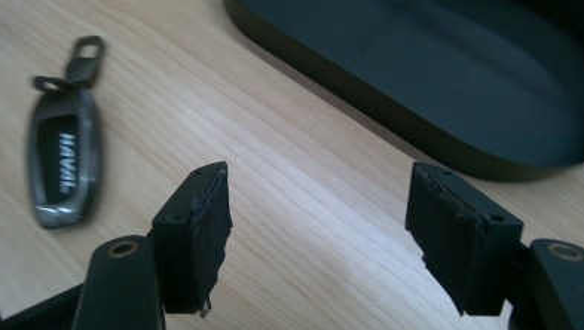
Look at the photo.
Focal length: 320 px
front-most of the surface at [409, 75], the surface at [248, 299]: The surface at [248, 299].
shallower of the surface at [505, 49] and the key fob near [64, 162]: The key fob near [64, 162].
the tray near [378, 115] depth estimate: 200 millimetres.
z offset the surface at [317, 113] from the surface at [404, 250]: 32 millimetres.
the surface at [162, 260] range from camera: 69 millimetres.
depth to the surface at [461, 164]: 187 millimetres.
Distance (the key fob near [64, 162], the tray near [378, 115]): 184 millimetres.
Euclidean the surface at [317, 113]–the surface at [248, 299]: 118 millimetres.
